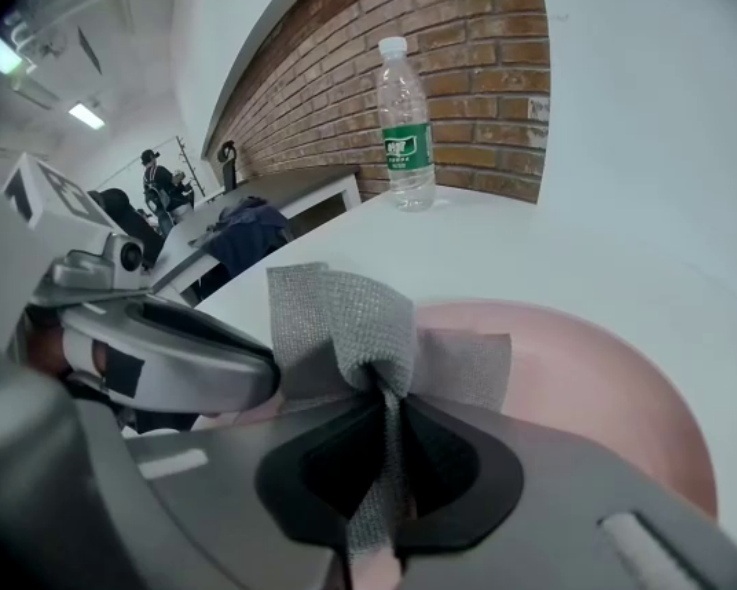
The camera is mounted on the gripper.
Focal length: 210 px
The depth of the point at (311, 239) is 0.30 m.
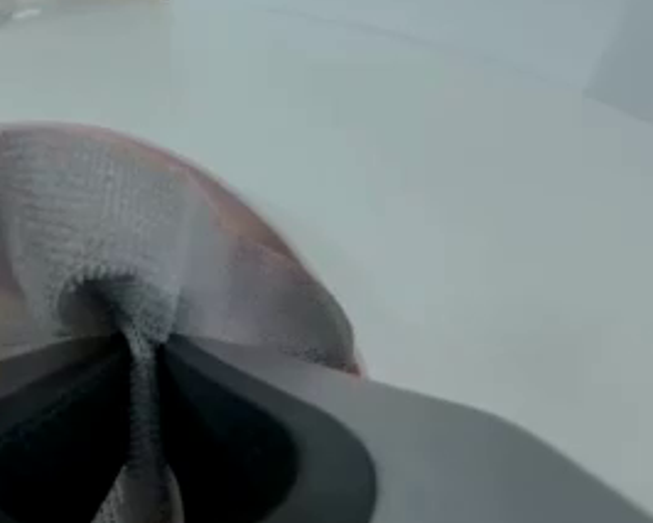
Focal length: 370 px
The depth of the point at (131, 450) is 0.10 m.
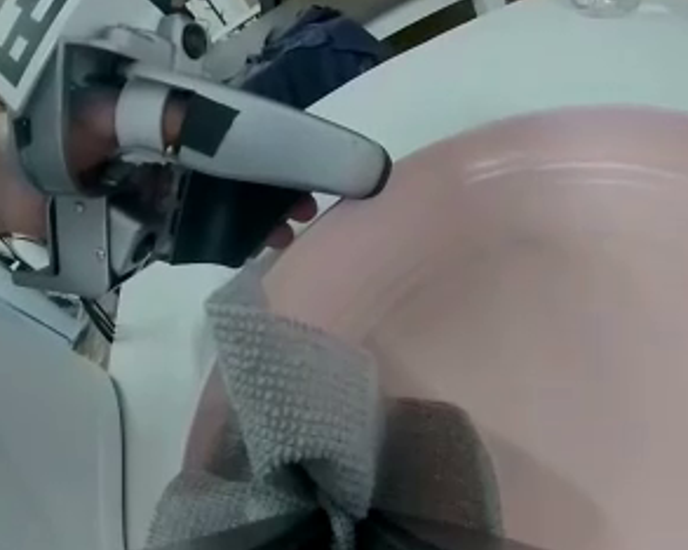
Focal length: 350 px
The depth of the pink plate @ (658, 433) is 0.08 m.
